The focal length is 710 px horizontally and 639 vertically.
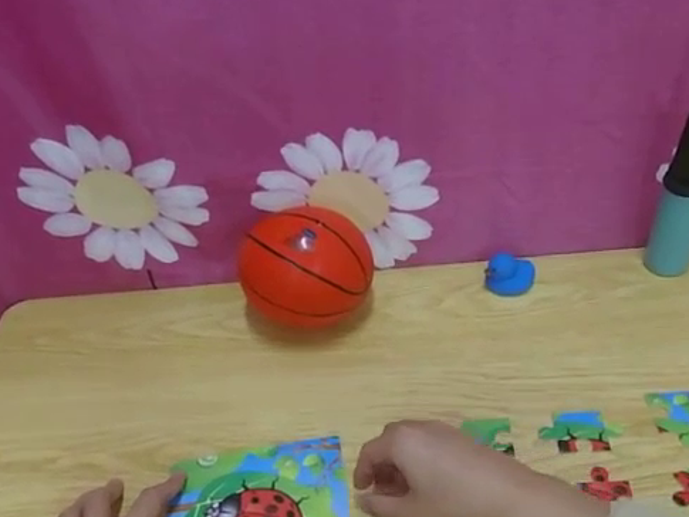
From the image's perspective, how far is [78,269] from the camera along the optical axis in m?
0.764

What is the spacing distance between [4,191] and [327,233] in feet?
1.039

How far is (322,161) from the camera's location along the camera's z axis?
68.8 centimetres

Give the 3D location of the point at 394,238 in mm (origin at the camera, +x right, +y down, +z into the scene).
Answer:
(52, -23, 739)

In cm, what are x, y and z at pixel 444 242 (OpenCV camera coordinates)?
(10.5, -1.9, 74.6)

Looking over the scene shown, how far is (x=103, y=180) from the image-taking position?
27.30 inches

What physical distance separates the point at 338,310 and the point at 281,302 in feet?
0.179

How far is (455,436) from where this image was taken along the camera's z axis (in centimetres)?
46.9

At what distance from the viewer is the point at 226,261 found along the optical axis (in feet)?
2.527

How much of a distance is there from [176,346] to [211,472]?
6.55 inches

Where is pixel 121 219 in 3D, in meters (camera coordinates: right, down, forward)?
(-0.224, -0.043, 0.724)

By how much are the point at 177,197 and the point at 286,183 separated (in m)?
0.105

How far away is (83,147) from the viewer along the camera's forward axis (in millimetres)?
664

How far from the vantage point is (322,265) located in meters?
0.650

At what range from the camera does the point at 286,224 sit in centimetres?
64.4

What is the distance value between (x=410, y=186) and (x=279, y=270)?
0.156m

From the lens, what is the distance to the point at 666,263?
27.48 inches

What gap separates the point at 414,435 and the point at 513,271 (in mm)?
282
